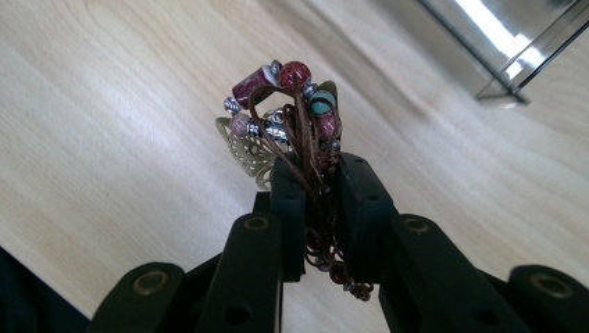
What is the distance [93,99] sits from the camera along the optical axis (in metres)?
0.167

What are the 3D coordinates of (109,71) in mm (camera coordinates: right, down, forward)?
(-102, -52, 166)

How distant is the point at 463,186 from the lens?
6.73 inches

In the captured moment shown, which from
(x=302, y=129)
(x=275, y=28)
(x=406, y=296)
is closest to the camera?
(x=406, y=296)

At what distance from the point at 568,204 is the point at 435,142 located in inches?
3.41

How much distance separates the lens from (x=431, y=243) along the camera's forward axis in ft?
0.215

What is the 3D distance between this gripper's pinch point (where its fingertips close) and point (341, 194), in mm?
21

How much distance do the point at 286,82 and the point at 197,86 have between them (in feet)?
0.301

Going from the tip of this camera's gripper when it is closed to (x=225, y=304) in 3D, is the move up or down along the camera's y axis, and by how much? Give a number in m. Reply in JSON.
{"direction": "down", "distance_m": 0.016}

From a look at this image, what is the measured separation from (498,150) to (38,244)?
26.9cm

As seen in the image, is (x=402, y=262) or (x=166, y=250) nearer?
(x=402, y=262)

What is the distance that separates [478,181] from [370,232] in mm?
127

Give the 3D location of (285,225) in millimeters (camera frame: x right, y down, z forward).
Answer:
(-2, 15, 78)

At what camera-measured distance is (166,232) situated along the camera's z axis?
17.2 cm

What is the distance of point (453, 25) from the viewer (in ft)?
0.537

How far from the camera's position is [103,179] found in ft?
0.559

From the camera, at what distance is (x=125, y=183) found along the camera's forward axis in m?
0.170

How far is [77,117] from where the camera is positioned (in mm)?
168

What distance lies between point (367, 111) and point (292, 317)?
127 millimetres

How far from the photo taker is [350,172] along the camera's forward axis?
3.55 inches

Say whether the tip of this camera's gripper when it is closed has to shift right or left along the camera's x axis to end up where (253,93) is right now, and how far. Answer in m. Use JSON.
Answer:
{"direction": "left", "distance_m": 0.021}

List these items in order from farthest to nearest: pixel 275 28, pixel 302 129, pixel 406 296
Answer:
pixel 275 28
pixel 302 129
pixel 406 296

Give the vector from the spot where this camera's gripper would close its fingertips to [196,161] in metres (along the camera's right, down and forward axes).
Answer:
(-0.063, -0.009, 0.057)

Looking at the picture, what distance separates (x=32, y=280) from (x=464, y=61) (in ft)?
0.908

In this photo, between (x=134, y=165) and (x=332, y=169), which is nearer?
(x=332, y=169)

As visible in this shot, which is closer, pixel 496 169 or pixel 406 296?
pixel 406 296

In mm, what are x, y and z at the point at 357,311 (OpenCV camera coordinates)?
(38, 86, 178)
